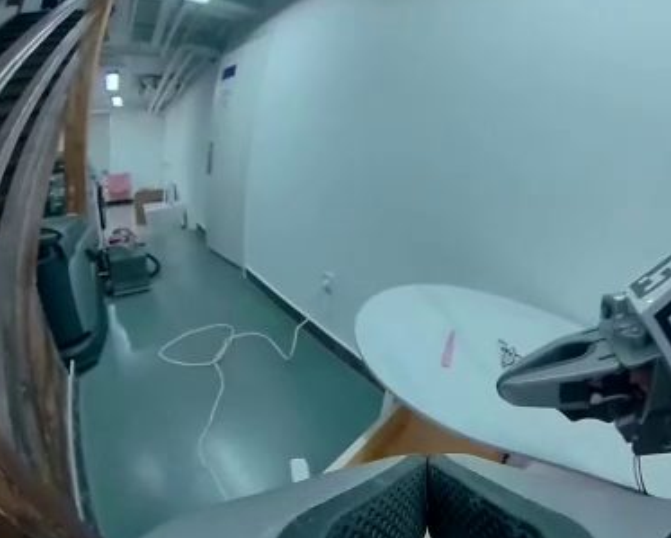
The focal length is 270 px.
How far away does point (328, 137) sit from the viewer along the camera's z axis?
56.38 inches

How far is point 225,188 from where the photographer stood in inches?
104.46

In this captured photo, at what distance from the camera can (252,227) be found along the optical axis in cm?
230.7

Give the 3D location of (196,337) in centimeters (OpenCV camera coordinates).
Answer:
(-86.7, 38.6, 165.8)

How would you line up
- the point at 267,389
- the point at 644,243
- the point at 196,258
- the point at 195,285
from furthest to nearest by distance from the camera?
the point at 196,258
the point at 195,285
the point at 267,389
the point at 644,243

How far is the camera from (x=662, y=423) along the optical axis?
84mm

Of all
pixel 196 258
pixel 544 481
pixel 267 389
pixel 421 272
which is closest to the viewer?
pixel 544 481

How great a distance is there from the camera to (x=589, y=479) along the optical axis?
0.167 m

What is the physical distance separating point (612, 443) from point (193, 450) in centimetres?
130.2

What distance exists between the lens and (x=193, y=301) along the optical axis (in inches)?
81.93

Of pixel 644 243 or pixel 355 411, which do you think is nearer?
pixel 644 243

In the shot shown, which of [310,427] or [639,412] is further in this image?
[310,427]

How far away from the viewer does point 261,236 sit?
2.190 meters

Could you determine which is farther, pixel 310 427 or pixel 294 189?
pixel 294 189

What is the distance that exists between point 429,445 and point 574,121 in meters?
0.955

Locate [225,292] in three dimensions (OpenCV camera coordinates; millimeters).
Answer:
(-892, 169, 2262)

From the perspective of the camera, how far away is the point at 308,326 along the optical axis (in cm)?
176.4

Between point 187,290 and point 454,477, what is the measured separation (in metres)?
2.518

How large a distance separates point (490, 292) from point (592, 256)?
0.354 m

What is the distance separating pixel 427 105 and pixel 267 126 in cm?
136.7

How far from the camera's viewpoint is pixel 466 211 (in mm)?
868

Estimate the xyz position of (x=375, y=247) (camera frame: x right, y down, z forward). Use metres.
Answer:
(0.175, -0.100, 1.242)

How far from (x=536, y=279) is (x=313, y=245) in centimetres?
120.1
